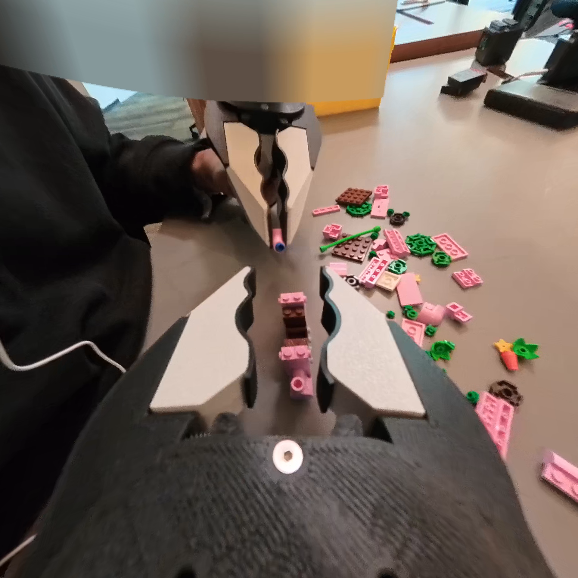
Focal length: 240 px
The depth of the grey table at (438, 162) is 32.1 cm.
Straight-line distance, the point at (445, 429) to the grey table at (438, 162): 36.7 cm.
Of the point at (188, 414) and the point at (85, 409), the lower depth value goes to the point at (188, 414).
